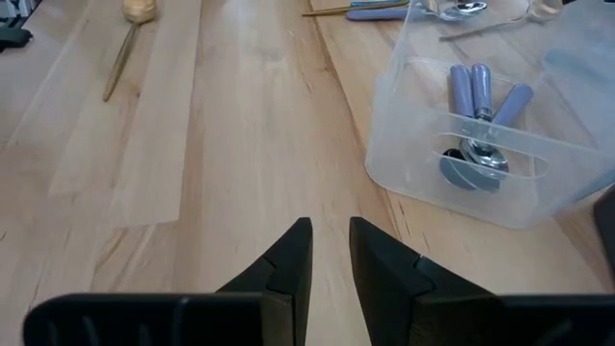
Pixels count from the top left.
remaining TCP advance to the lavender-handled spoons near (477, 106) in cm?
16.9 centimeters.

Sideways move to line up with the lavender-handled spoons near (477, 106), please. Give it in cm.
Right 13.4 centimeters.

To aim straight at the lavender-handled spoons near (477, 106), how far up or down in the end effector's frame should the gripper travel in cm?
Up 1.8 centimeters.

